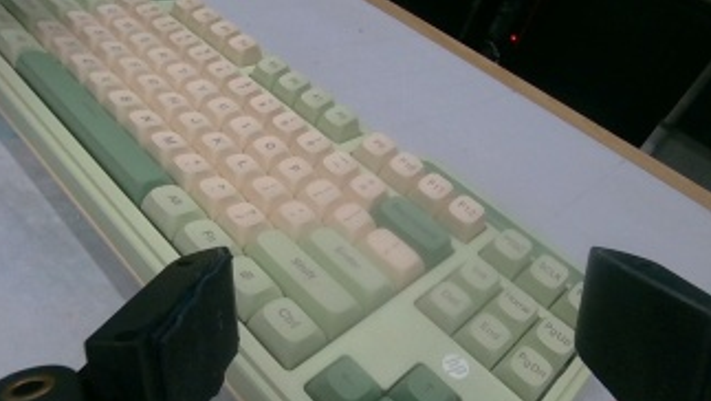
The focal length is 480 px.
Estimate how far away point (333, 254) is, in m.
0.19
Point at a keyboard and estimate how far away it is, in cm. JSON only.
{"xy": [406, 373], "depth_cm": 16.7}
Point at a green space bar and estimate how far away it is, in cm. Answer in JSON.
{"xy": [137, 175], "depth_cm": 19.2}
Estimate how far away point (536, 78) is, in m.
1.81
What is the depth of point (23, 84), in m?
0.23
